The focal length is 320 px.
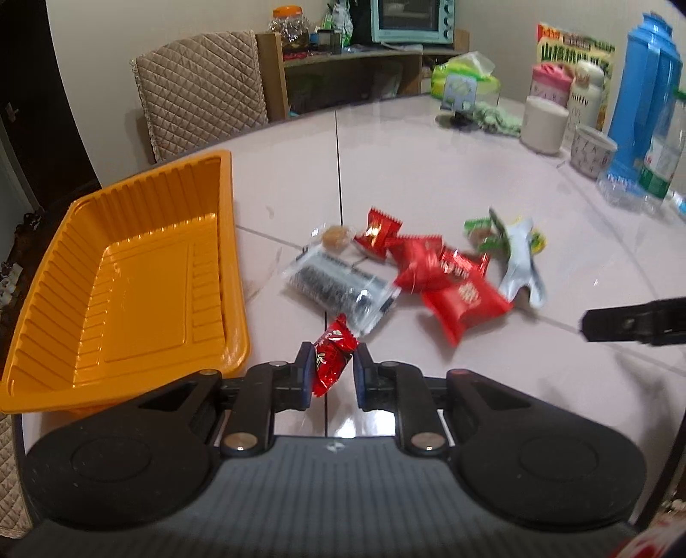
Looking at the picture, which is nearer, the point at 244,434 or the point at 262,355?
the point at 244,434

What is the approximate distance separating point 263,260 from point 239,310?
13.2 centimetres

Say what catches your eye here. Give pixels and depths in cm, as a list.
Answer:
- white table [472,180]: 38.6 cm
- orange tray [129,283]: 28.3 cm
- small red candy [332,361]: 15.0 cm

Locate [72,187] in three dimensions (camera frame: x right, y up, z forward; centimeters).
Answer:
(-230.9, 73.7, 203.5)

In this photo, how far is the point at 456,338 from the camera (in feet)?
0.69

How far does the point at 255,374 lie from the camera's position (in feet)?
0.31

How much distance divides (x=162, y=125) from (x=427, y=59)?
1132 mm

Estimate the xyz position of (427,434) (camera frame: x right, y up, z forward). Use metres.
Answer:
(0.020, -0.036, 0.061)

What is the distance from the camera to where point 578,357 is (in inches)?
7.96

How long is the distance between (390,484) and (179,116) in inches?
45.81

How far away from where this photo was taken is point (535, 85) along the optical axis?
46.5 centimetres

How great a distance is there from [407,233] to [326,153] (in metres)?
0.21

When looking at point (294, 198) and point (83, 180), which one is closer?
point (294, 198)

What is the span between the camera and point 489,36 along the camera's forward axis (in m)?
0.97

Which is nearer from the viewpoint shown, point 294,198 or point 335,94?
point 294,198

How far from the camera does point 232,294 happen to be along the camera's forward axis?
181 mm

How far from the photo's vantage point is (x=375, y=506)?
0.04 m

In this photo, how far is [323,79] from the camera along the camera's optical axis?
129.5 cm
